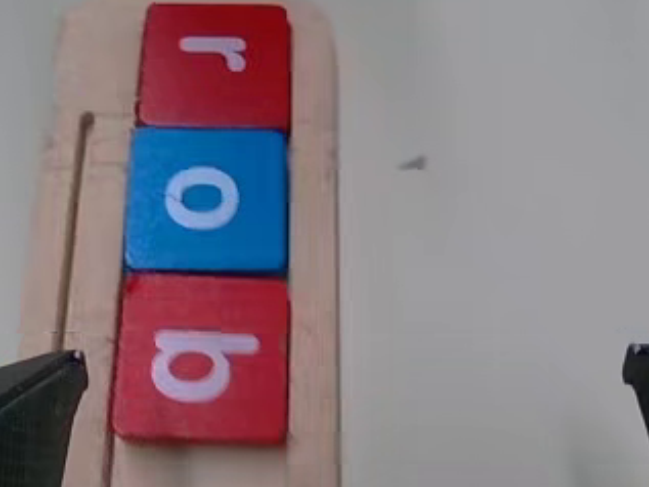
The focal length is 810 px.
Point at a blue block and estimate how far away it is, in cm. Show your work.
Position in the image: (207, 189)
Endpoints: (130, 198), (288, 202)
Apparent span = sqrt((288 - 130)^2 + (202 - 198)^2) = 158 px
Actual span: about 2.9 cm
Distance from the camera = focal length * actual span / apparent span = 810 * 2.9 / 158 = 14.9 cm
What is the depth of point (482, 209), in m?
0.17
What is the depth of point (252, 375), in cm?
13.6
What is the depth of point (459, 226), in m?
0.16
